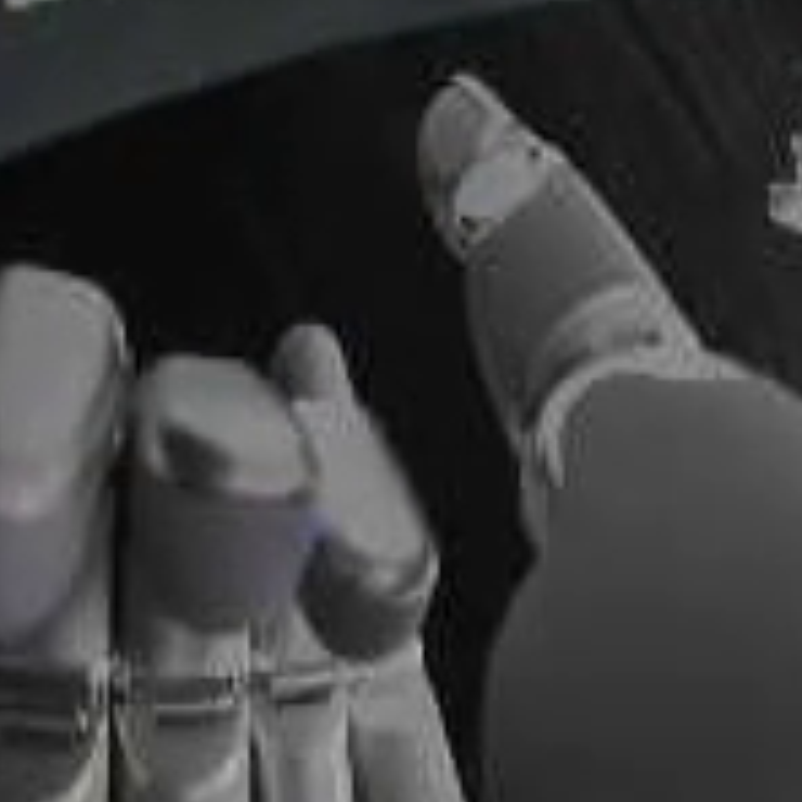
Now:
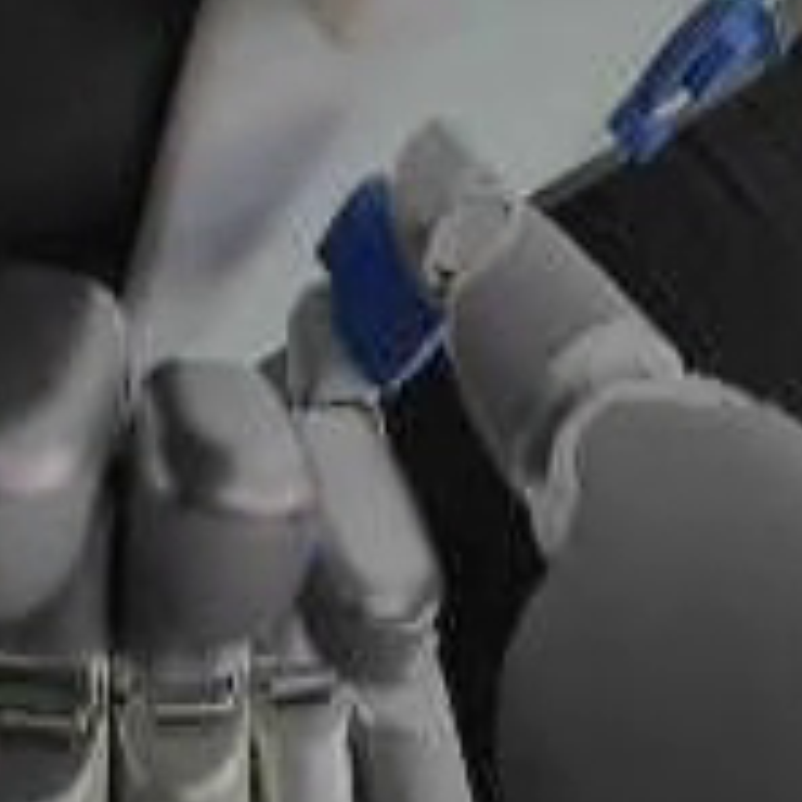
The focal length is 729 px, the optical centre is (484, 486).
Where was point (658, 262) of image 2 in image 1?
[609, 159]
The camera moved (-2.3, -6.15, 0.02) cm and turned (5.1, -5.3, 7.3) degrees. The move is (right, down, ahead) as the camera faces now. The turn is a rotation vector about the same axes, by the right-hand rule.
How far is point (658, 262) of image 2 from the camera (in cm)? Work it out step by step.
Same point in image 1: (609, 159)
Lens distortion: too large to triangulate
Depth ≈ 112.4 cm
